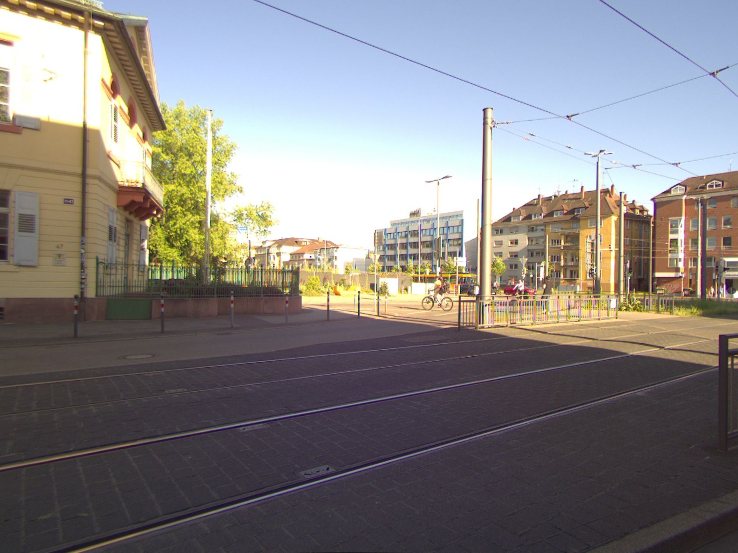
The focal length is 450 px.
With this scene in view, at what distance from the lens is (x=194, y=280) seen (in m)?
16.0

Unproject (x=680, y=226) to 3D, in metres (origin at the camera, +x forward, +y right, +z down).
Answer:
(81.40, 54.19, -8.29)

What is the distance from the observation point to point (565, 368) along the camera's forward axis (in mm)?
7232

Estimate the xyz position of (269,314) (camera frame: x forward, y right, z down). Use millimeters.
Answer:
(16194, -3612, 1300)

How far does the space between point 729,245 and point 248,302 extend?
8662 cm

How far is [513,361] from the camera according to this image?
7.69 metres

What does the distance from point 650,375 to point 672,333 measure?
644 centimetres

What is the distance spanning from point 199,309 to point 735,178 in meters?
91.6

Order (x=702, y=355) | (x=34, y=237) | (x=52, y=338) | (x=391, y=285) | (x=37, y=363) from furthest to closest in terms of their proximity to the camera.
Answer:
(x=391, y=285), (x=34, y=237), (x=52, y=338), (x=702, y=355), (x=37, y=363)

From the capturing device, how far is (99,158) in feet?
46.6

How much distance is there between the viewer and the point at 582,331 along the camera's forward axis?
12534mm

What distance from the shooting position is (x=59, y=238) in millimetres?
13167

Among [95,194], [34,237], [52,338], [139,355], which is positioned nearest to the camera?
[139,355]

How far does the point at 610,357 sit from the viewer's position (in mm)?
8437

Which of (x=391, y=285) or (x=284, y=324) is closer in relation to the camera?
(x=284, y=324)

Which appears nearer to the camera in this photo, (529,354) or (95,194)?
(529,354)

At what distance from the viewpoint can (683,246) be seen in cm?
8096

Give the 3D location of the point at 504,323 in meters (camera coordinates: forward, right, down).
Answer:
(14.00, 4.12, 1.39)

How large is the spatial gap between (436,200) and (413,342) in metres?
25.2

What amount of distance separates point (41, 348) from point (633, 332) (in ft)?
46.4

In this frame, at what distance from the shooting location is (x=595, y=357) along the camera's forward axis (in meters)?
8.48

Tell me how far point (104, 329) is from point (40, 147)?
19.1ft

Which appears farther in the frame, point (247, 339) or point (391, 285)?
point (391, 285)
